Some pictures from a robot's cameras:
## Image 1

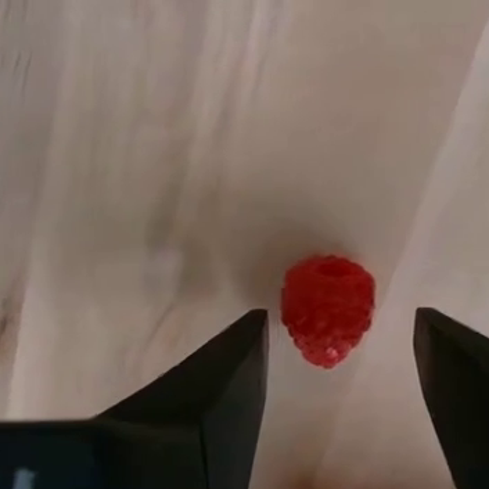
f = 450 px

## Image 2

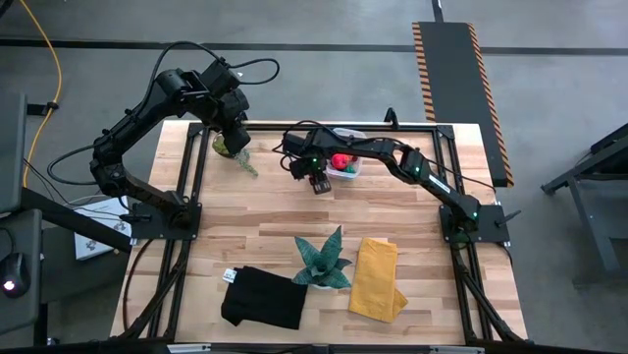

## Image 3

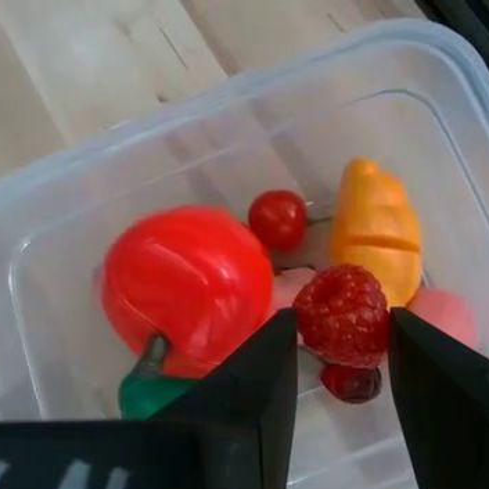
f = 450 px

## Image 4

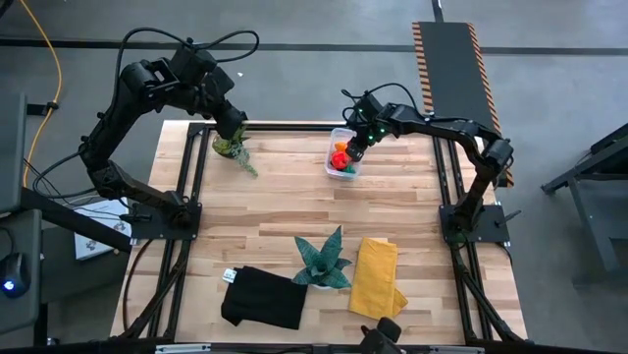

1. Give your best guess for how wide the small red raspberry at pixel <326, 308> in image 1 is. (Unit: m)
Around 0.023m across.
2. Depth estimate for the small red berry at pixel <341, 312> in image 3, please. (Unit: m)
Estimated at 0.104m.
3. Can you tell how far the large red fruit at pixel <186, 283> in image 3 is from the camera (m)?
Approximately 0.137m.
